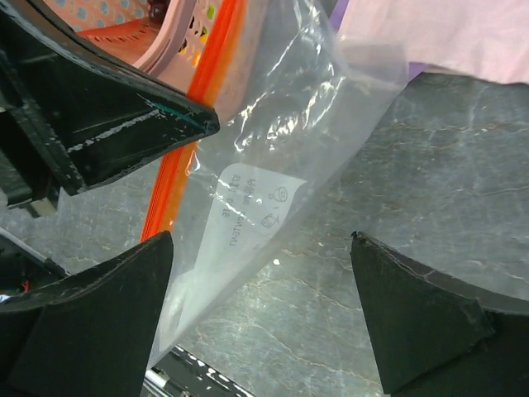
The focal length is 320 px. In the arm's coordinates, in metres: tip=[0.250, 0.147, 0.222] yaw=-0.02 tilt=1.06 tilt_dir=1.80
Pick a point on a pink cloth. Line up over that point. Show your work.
Pink cloth: pixel (474, 37)
Going straight down, the gripper lands at: (340, 238)
Gap right in the picture ≈ 0.133 m
Gap up in the picture ≈ 0.188 m
Picture right, in the arm's axes = (cos(yaw), sin(yaw)) = (cos(-0.02), sin(-0.02)) = (1.000, -0.020)
Picture up, in the arm's axes = (-sin(yaw), cos(yaw)) = (0.020, 1.000)
Move = gap right × picture right + gap up × picture up = 0.133 × (1.000, -0.020) + 0.188 × (0.020, 1.000) = (0.137, 0.185) m
Goal = tip + move = (0.250, 0.147) + (0.137, 0.185) = (0.387, 0.332) m
Length of the move = √(0.137² + 0.185²) = 0.230 m
Lined up before moving (within 0.02 m)? 0.230 ≥ 0.02, so no
